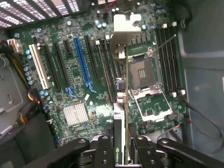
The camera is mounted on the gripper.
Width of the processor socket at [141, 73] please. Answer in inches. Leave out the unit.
1.9
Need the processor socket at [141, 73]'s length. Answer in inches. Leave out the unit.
2.7
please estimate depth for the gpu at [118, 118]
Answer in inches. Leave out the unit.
5.4
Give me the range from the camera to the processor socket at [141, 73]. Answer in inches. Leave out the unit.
11.7
